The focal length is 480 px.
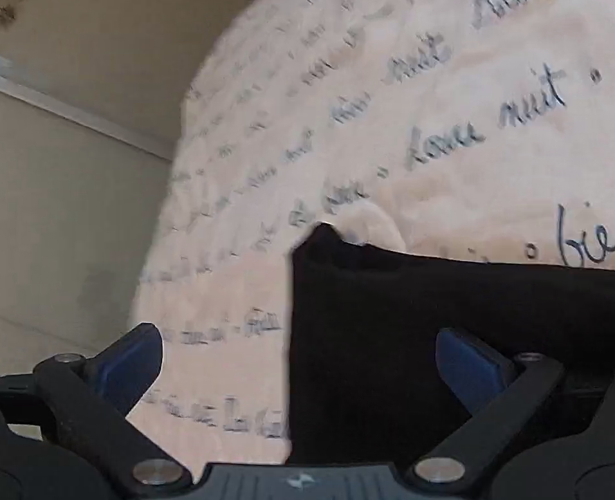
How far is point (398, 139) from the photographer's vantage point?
24.4 centimetres

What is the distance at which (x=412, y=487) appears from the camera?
2.23 inches

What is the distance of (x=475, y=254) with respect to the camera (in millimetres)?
177

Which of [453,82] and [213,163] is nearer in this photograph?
[453,82]

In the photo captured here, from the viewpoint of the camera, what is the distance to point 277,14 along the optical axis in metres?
0.52

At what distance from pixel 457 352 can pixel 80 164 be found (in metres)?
0.97

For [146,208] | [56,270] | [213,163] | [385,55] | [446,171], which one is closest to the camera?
[446,171]

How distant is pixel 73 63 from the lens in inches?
38.23

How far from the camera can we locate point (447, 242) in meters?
0.19

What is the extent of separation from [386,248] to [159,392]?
31.3cm

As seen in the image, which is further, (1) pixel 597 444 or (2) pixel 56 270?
(2) pixel 56 270

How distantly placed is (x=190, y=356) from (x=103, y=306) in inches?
22.25

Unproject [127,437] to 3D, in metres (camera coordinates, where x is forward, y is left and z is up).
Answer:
(0.066, 0.027, -0.029)

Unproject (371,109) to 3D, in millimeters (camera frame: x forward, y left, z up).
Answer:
(277, -38, 83)

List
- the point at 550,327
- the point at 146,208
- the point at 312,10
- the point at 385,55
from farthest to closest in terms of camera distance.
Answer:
the point at 146,208 > the point at 312,10 > the point at 385,55 > the point at 550,327

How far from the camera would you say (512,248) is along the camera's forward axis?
16.2cm

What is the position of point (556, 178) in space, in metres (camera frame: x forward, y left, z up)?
(0.155, -0.089, 0.024)

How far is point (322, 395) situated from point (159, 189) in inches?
35.35

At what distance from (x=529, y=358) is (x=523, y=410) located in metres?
0.03

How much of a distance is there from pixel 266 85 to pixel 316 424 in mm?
362

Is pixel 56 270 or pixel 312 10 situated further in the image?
pixel 56 270

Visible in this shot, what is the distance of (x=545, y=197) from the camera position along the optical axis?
156mm

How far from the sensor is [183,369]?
1.314 ft
